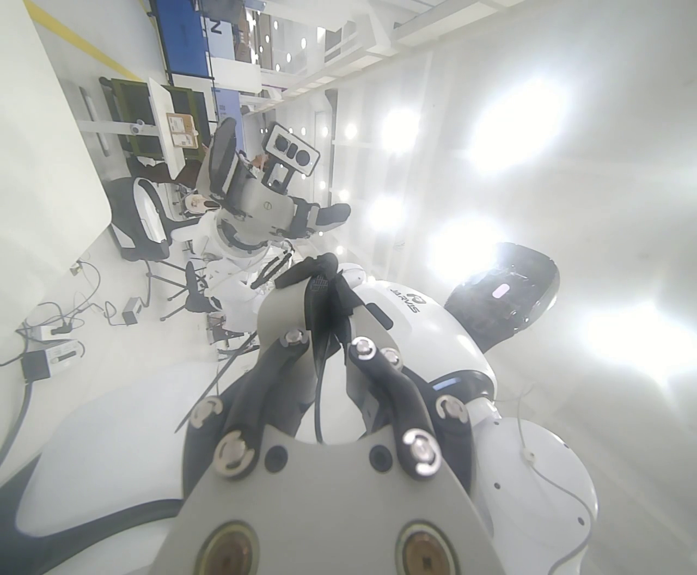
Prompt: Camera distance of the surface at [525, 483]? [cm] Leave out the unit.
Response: 25.7

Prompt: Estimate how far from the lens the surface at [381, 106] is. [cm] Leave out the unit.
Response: 434.2

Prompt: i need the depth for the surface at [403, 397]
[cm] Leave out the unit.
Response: 7.2

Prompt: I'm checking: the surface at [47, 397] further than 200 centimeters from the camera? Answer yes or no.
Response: No.

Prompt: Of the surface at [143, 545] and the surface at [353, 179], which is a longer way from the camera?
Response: surface at [353, 179]

